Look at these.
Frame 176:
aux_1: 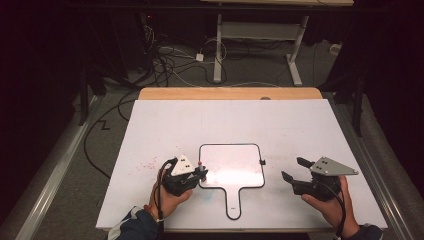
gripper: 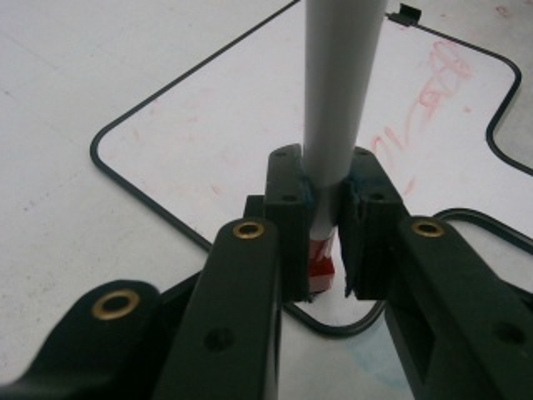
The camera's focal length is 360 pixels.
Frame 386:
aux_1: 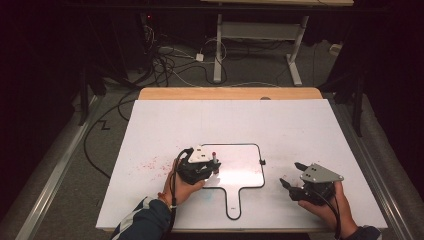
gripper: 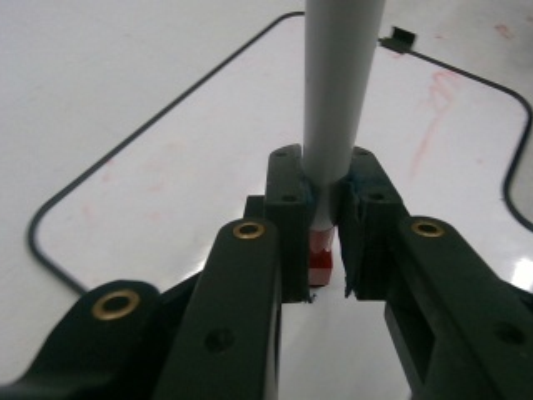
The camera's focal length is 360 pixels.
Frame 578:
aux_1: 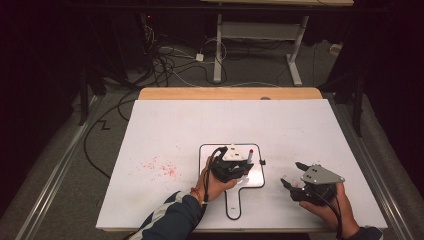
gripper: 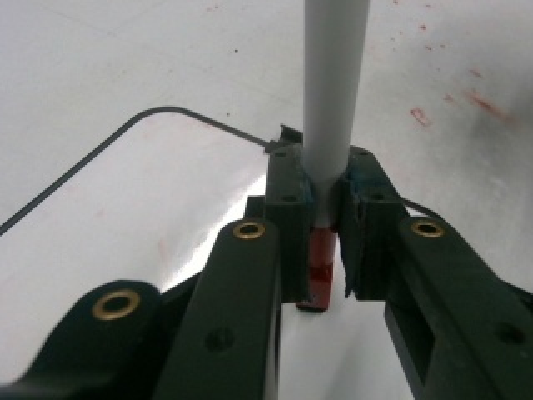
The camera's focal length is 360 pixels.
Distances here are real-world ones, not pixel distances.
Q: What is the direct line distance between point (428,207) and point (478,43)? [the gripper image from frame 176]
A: ~0.149 m
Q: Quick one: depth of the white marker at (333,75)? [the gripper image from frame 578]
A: ~0.072 m
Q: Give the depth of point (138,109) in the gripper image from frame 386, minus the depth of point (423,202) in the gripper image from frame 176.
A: 0.037 m
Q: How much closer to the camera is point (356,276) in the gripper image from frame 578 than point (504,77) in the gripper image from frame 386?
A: 0.119 m
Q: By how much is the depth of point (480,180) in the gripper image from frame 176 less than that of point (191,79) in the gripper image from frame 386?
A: 0.044 m
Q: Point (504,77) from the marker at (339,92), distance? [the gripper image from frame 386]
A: ~0.186 m
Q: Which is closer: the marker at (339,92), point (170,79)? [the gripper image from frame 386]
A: The marker at (339,92)
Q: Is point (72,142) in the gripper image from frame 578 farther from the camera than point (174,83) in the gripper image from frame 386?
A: No
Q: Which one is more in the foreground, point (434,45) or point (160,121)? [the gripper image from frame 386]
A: Point (160,121)
